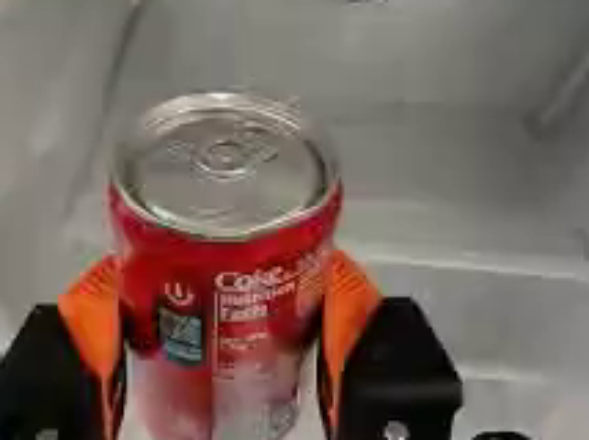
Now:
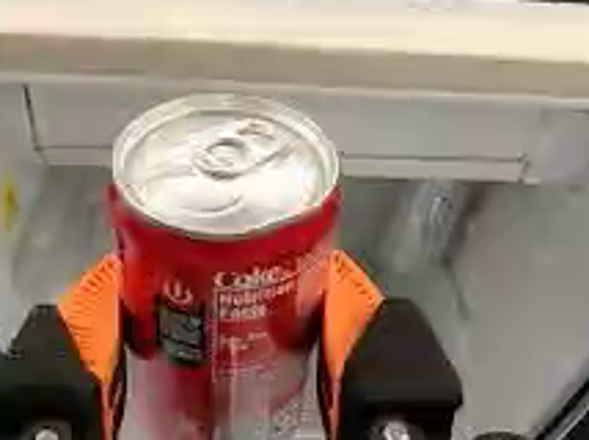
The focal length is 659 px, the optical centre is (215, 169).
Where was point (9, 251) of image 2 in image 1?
out of view
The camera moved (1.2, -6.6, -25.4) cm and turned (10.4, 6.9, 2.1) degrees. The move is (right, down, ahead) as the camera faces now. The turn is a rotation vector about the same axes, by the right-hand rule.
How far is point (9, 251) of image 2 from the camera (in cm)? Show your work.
In image 1: out of view, so can't triangulate
Depth by eye: about 42.1 cm
